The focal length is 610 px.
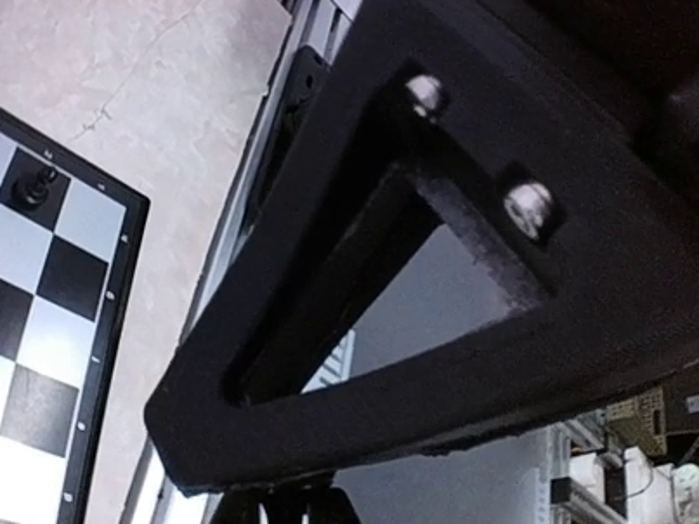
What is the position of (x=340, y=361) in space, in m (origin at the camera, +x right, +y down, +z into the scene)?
(-0.005, 0.068, 0.416)

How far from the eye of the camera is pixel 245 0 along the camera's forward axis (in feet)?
1.52

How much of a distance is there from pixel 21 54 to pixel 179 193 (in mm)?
121

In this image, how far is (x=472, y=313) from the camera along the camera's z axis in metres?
0.61

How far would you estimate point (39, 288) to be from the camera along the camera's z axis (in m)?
0.24

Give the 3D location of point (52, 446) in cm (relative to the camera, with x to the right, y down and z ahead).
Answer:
(-11.8, 7.8, 22.2)

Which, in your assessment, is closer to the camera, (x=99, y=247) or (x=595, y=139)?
(x=595, y=139)

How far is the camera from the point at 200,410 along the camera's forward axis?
0.266 ft

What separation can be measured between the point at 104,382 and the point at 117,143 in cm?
13.8

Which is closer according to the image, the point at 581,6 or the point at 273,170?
the point at 581,6

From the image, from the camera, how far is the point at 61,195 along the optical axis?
0.26m

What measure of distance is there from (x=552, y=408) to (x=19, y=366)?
219 mm

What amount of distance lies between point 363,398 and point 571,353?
0.03m

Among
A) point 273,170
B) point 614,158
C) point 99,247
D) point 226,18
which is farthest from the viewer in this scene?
point 226,18

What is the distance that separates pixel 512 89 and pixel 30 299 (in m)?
0.23

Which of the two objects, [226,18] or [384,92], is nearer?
[384,92]

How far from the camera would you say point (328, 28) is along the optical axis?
1.855ft

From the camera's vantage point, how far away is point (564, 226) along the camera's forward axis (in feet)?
0.21

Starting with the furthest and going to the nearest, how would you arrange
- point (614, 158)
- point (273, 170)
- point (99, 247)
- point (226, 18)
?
point (226, 18)
point (273, 170)
point (99, 247)
point (614, 158)

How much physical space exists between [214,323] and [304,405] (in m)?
0.02

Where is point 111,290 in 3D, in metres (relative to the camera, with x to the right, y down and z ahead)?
(-0.110, 0.014, 0.270)

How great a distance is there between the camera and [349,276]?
10.0 centimetres

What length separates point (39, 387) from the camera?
0.737 feet
